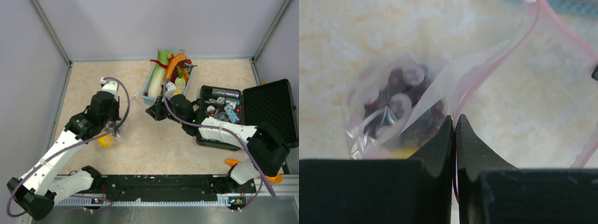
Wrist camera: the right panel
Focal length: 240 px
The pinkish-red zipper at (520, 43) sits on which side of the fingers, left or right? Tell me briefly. Aligning the TCP with the pinkish-red zipper at (520, 43) requires a shift to the right.
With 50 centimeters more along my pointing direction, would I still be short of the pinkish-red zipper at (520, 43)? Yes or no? No.
